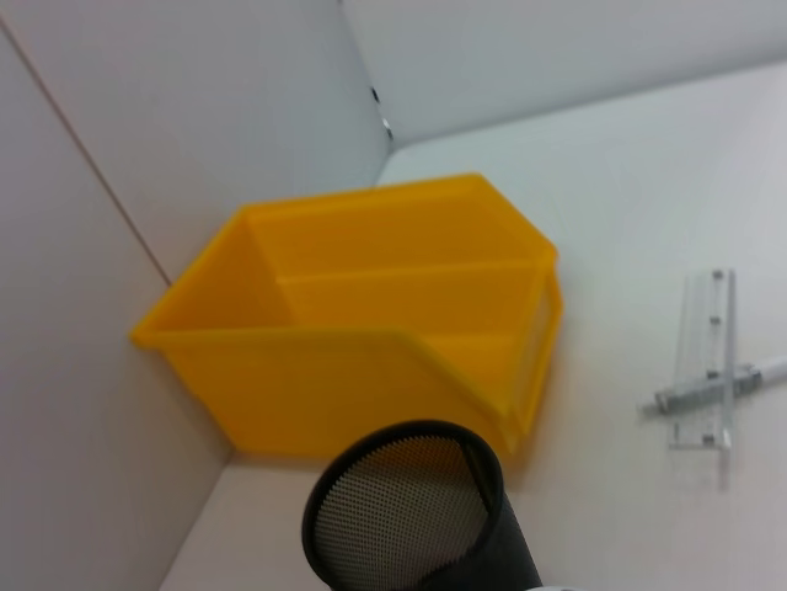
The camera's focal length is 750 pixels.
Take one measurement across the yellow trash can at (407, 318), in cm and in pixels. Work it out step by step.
True span ≈ 24.3 cm
Edges: (152, 308), (559, 324)
Span in the image = √((559 − 152)² + (324 − 308)²) = 407 px
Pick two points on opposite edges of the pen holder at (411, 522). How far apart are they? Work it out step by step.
True span ≈ 8.2 cm
Edges: (306, 505), (510, 505)
Span in the image = 510 − 306 = 204 px
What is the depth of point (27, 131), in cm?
38.5
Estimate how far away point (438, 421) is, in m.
0.315
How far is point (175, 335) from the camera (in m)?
0.420
